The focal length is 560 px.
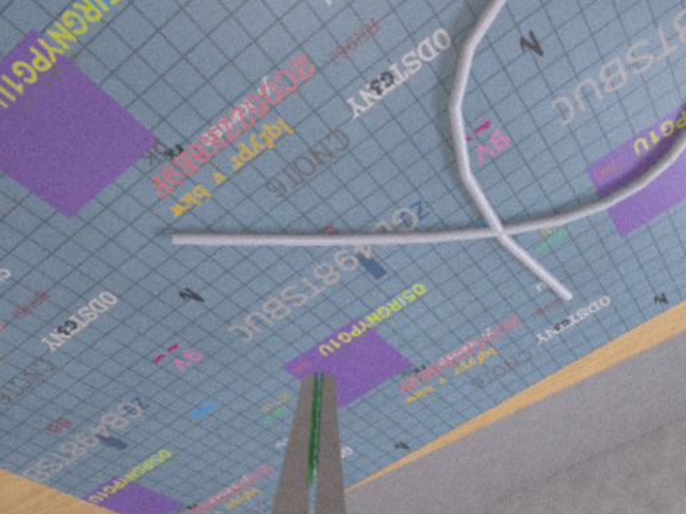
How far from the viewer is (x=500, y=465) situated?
2191 mm

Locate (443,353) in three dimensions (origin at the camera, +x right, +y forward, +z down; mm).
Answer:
(57, 316, 55)

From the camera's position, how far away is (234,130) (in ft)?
0.718

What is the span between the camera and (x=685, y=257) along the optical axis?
29.6 centimetres

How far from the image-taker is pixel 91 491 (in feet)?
1.138

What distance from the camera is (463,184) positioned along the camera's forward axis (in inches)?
9.63

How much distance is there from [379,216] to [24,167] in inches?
5.60

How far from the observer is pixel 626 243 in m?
0.284

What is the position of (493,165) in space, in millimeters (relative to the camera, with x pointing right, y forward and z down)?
(66, 244, -40)

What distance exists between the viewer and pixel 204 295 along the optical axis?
266mm

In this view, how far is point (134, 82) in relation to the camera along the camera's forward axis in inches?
7.98

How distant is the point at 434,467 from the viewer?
2131 mm

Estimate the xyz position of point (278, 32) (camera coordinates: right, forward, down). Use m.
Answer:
(-0.023, 0.199, -0.079)

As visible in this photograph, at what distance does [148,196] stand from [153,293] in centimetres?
5.2

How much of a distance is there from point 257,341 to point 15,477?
17.1cm
